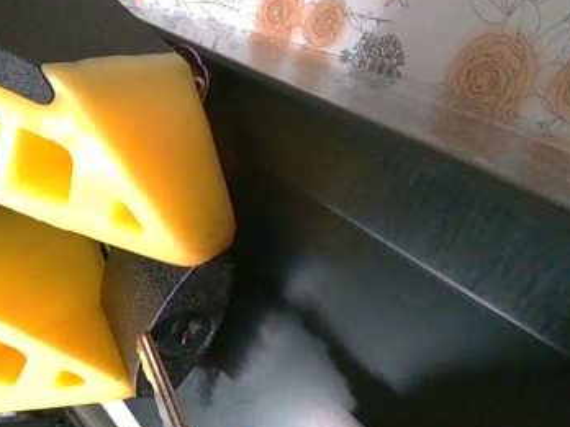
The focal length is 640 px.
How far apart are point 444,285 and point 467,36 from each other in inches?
9.09

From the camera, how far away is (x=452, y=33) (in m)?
0.298

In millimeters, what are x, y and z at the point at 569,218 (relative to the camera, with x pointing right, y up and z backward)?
(32, -1, -76)

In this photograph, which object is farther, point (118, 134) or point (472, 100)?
point (472, 100)

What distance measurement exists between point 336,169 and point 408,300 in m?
0.023

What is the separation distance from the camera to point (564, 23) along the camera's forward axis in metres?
0.263

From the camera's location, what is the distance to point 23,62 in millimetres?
89

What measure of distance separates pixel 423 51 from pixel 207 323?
0.232m

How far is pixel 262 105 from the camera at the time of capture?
0.111 m

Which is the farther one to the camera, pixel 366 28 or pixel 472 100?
pixel 366 28

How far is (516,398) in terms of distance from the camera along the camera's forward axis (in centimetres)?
8.2

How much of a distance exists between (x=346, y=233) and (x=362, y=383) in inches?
0.90

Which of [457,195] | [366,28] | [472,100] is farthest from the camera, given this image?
[366,28]

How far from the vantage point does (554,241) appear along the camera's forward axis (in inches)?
3.01

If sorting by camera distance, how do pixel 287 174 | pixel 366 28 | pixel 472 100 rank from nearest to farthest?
1. pixel 287 174
2. pixel 472 100
3. pixel 366 28

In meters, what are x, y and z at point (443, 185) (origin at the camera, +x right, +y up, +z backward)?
(0.020, 0.004, -0.087)

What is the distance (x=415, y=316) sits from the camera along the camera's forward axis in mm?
91

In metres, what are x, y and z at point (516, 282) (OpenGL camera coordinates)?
(0.027, -0.008, -0.080)

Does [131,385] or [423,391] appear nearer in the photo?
[423,391]

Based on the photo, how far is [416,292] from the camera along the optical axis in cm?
9.0

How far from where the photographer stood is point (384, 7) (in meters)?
0.327

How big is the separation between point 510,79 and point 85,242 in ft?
0.663

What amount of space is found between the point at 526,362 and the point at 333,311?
30 mm
